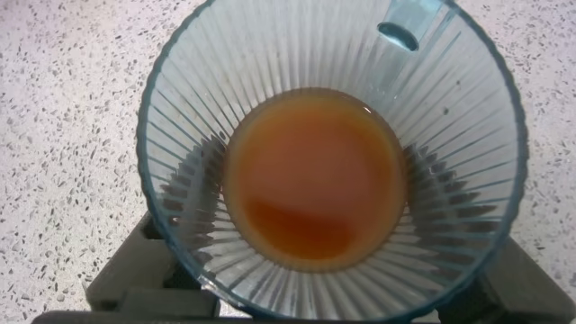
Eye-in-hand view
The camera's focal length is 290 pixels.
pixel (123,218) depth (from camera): 16.8 centimeters
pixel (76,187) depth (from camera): 17.4 centimeters
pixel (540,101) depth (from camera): 17.4 centimeters
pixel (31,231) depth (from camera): 16.9 centimeters
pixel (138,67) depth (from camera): 19.3 centimeters
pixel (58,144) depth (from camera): 18.2 centimeters
